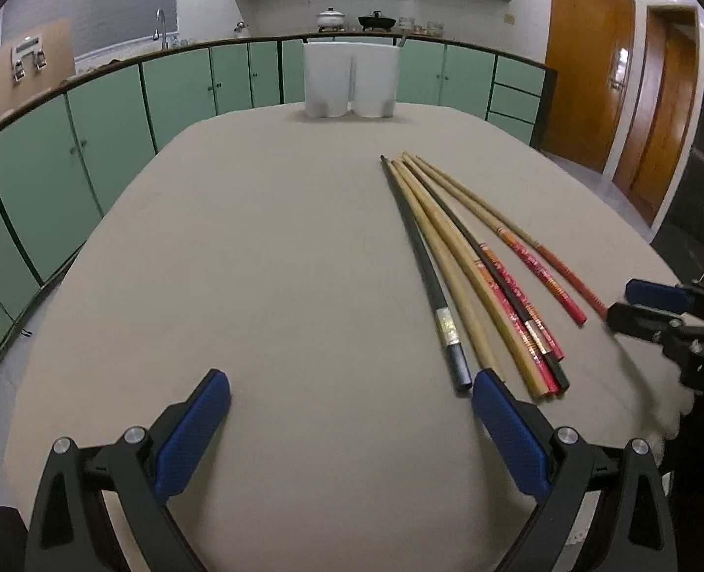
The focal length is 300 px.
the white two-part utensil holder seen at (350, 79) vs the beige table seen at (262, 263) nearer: the beige table
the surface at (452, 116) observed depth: 48.5cm
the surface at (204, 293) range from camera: 15.3cm
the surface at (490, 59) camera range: 152.9cm
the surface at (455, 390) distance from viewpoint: 11.7cm
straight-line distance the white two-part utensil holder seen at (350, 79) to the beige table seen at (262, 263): 37.2cm
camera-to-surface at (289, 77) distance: 206.9cm
